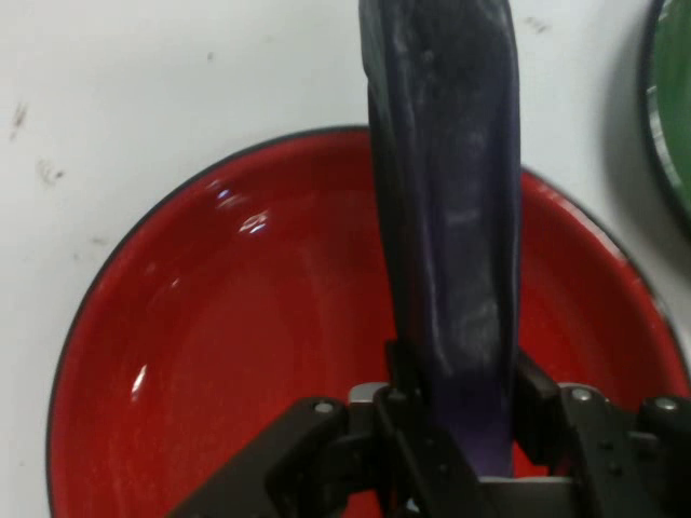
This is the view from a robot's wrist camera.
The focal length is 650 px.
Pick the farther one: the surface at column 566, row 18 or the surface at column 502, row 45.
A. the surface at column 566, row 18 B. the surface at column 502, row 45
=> A
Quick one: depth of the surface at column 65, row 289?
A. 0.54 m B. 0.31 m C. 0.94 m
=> B
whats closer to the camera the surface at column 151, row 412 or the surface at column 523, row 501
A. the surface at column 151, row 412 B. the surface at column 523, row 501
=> B
